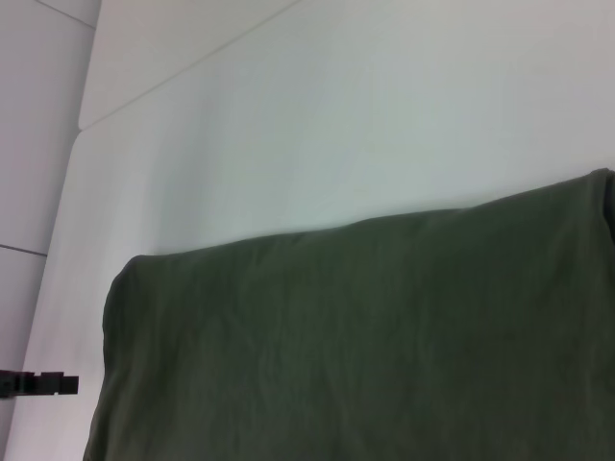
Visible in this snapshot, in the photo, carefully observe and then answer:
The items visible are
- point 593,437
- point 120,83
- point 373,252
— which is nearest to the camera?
point 593,437

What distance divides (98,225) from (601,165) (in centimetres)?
64.7

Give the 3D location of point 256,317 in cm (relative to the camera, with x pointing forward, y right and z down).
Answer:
(45.7, -4.5, 6.7)

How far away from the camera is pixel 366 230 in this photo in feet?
1.276

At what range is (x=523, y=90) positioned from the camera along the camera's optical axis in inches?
13.08

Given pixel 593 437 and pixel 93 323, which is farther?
pixel 93 323

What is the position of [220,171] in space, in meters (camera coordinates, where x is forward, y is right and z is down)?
(0.564, -0.090, -0.059)

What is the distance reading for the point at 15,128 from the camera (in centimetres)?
91.5

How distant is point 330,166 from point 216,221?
0.498 feet

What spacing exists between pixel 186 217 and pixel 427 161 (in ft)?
0.987

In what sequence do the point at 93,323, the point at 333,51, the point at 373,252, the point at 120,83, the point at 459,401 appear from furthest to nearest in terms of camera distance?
the point at 120,83
the point at 93,323
the point at 333,51
the point at 373,252
the point at 459,401

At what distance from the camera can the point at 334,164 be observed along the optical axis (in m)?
0.437

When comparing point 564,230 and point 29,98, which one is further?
point 29,98

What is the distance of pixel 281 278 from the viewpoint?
44.6 cm

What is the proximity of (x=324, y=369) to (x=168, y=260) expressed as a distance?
252mm

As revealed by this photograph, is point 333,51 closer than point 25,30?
Yes

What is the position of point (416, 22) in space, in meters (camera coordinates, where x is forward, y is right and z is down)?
(0.411, 0.072, -0.147)

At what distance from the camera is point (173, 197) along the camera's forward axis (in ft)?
2.060

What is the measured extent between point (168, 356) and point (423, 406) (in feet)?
0.944

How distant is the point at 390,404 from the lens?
33.8 cm

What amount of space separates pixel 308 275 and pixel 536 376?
0.602 ft

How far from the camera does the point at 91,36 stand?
3.284 ft

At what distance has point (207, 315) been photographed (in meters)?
0.509
